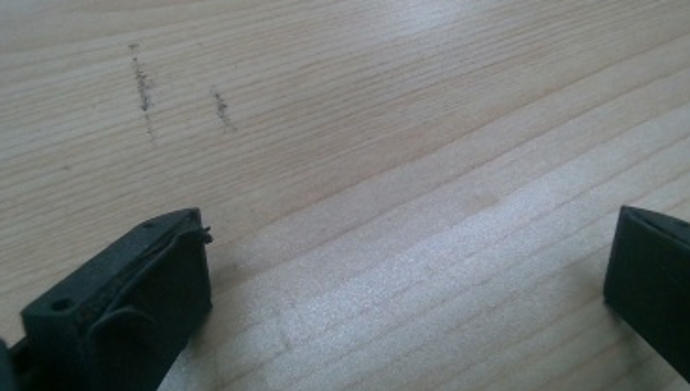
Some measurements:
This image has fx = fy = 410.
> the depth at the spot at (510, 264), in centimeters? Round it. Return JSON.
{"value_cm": 10}
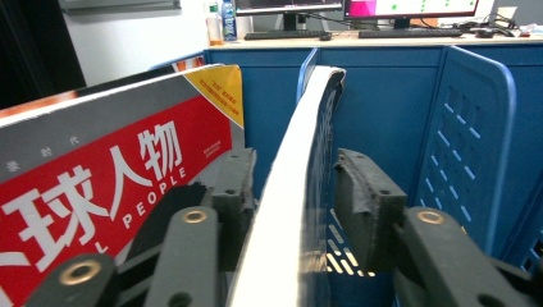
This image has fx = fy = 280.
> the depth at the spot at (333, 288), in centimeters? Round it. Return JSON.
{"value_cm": 29}
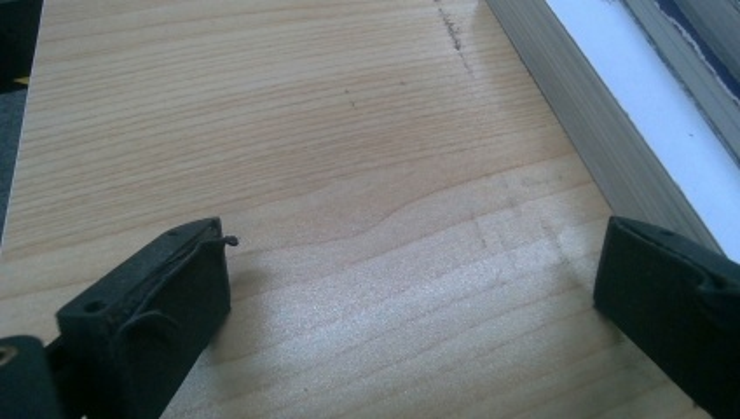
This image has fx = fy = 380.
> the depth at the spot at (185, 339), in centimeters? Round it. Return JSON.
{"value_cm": 7}
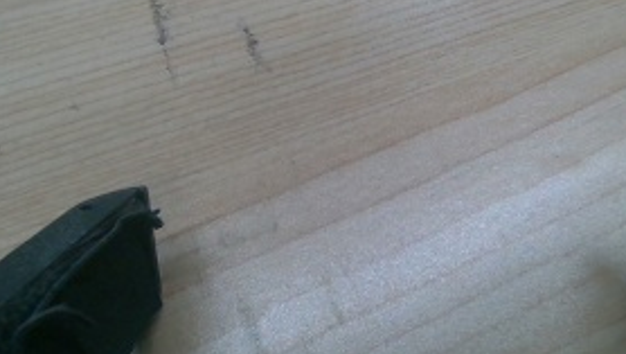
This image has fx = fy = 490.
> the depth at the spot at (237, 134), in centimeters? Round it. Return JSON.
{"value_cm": 11}
